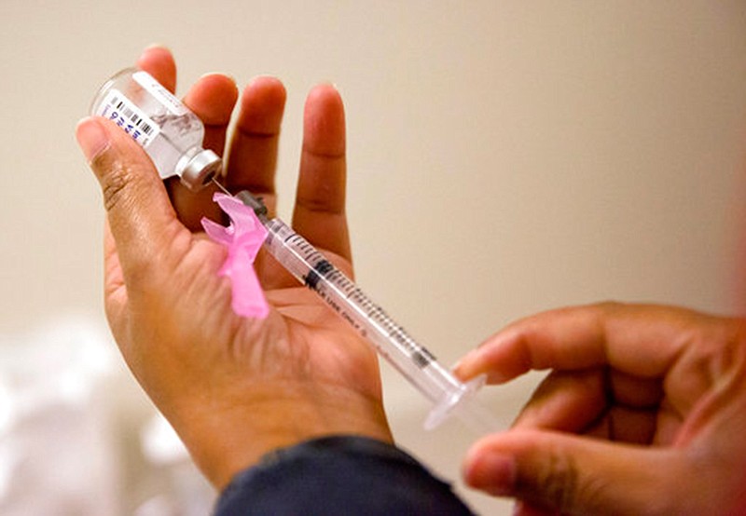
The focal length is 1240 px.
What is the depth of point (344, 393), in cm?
35.0
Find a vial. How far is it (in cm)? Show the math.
Location: (158, 126)
Edge pixels: (109, 79), (212, 178)
Apparent size = √((212 − 109)² + (178 − 79)²) = 143 px
True size ≈ 4.2 cm
Distance = focal length × true size ÷ apparent size = 1240 × 4.2 ÷ 143 = 36.4 cm
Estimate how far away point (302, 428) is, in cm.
32.7
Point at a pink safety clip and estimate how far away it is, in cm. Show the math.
Location: (241, 254)
Edge pixels: (227, 195), (253, 318)
Apparent size = √((253 − 227)² + (318 − 195)²) = 126 px
True size ≈ 3.7 cm
Distance = focal length × true size ÷ apparent size = 1240 × 3.7 ÷ 126 = 36.4 cm
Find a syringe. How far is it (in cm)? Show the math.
Location: (373, 323)
Edge pixels: (214, 181), (496, 429)
Apparent size = √((496 − 214)² + (429 − 181)²) = 376 px
True size ≈ 10.5 cm
Distance = focal length × true size ÷ apparent size = 1240 × 10.5 ÷ 376 = 34.6 cm
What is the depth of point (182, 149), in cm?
37.0
